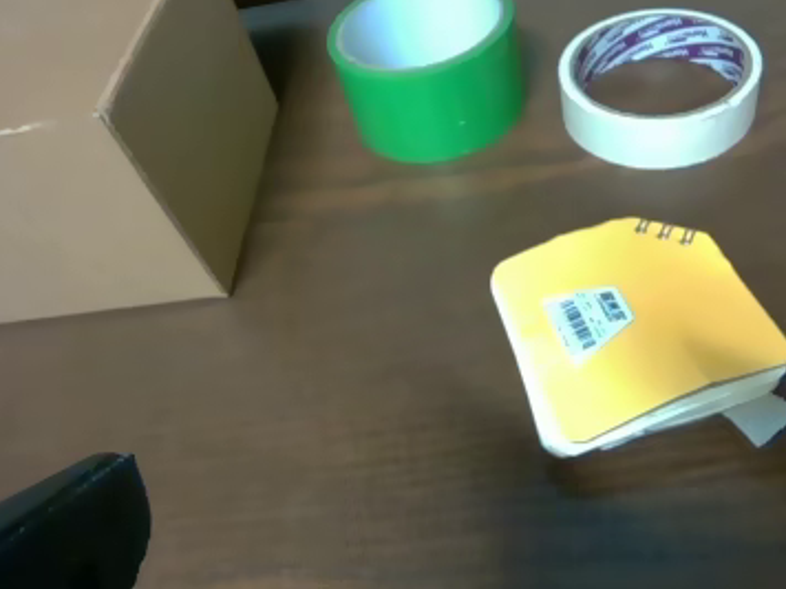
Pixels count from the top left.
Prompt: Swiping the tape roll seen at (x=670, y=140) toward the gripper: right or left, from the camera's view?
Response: left

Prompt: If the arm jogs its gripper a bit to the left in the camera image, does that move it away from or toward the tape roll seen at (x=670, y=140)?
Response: away from

